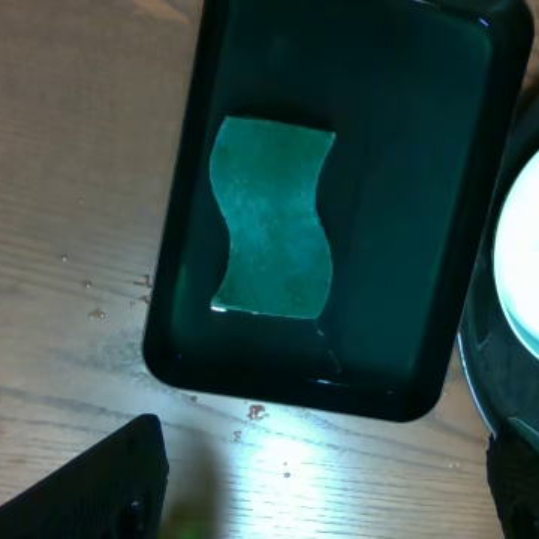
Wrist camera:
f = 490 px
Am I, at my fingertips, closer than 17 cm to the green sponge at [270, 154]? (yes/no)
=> no
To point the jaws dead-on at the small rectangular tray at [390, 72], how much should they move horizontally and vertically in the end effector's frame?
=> 3.9 cm to the right and 4.8 cm up to line up with the small rectangular tray at [390, 72].
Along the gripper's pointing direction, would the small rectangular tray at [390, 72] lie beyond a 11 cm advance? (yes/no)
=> yes
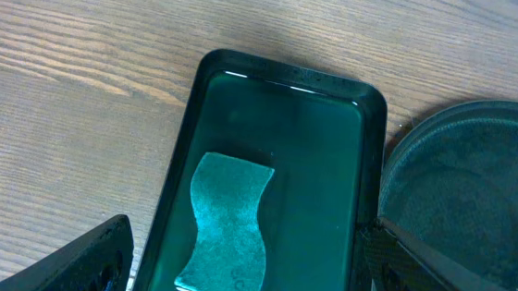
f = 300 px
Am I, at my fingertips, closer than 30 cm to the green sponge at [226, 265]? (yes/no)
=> yes
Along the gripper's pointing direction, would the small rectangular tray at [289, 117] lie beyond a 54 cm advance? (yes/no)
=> no
